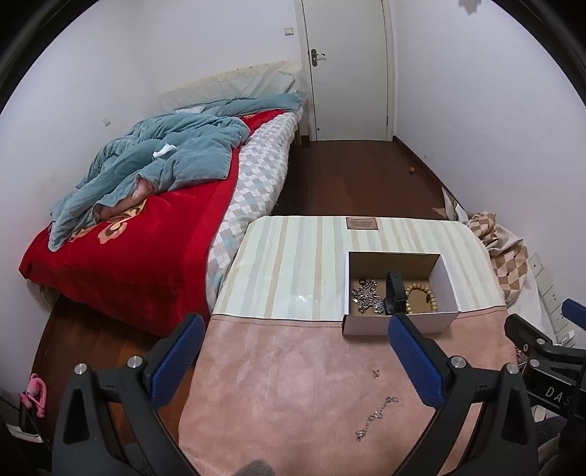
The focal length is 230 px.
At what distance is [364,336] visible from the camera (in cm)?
33.3

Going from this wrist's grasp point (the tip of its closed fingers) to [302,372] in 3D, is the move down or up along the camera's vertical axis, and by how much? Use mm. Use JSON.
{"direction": "down", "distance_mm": 152}

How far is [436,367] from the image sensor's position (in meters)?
0.062

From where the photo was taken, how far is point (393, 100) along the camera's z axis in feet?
6.077

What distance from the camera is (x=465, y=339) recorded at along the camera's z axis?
0.950 ft

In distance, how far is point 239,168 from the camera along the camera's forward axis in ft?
2.459

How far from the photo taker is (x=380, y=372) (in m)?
0.286

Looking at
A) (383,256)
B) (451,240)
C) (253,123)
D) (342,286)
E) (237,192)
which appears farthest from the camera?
(253,123)

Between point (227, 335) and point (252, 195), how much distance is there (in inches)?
16.56

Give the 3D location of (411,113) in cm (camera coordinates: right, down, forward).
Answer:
(107.9, -125.3, 159.2)

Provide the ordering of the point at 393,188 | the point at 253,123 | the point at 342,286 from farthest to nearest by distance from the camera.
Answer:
the point at 393,188
the point at 253,123
the point at 342,286

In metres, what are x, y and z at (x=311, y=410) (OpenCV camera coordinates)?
(0.023, 0.229, 0.258)

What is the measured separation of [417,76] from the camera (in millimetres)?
1252

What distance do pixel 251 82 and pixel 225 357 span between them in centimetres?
229.2

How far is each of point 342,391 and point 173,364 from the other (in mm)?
284

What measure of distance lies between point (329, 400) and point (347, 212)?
1.175 m

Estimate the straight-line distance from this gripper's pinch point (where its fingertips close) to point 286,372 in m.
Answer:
0.232

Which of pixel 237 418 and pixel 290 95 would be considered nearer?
pixel 237 418

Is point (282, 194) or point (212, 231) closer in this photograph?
point (212, 231)

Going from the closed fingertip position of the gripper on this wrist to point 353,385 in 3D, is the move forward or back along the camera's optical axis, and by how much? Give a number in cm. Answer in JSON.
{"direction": "forward", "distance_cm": 14.9}

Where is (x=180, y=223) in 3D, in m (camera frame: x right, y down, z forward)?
(-0.282, -0.063, 0.500)

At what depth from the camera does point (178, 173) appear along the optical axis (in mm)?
660

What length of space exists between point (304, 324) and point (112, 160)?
138.5 cm

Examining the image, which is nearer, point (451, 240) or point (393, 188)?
point (451, 240)

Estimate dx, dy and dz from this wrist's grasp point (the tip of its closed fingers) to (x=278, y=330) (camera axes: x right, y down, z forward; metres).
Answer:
(-0.028, 0.101, 0.229)

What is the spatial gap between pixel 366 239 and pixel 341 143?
2.068 meters

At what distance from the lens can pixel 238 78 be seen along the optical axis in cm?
169.0
